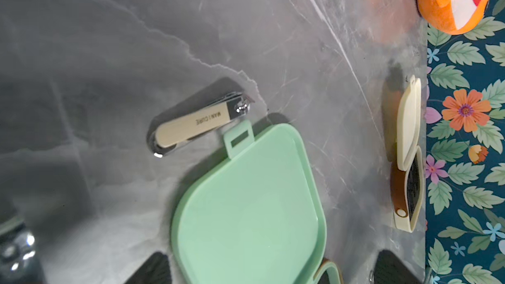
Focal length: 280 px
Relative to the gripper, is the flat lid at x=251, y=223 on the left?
Yes.
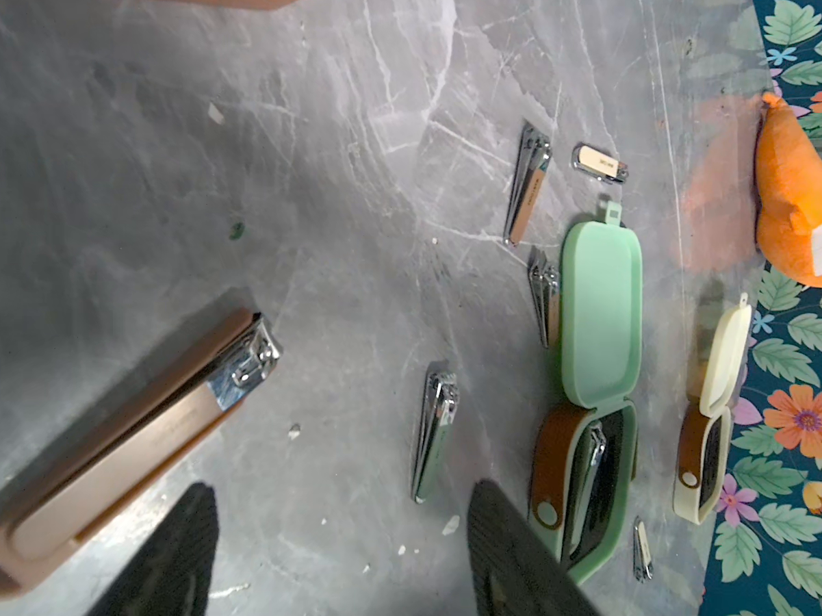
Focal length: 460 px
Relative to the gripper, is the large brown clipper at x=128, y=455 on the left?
Yes.
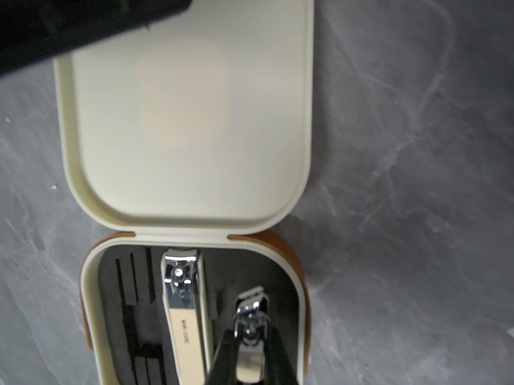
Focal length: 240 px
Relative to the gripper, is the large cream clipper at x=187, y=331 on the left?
Yes.
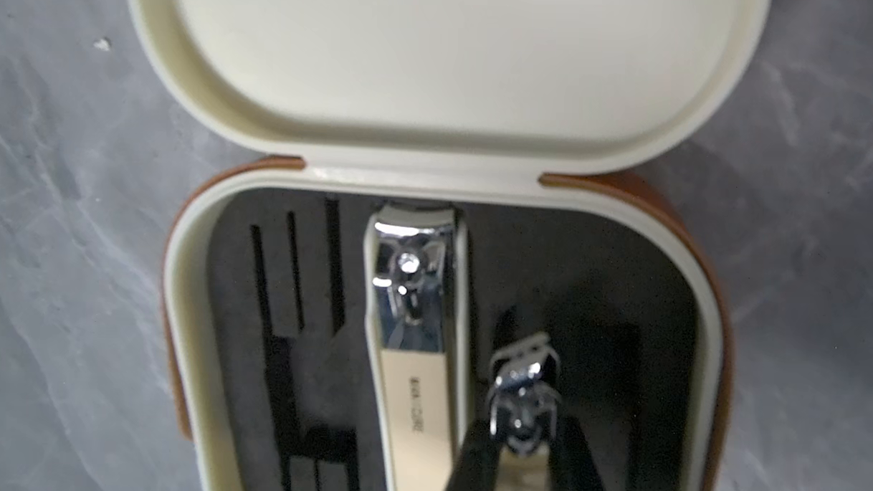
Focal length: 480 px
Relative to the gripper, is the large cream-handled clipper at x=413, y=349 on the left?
Yes.
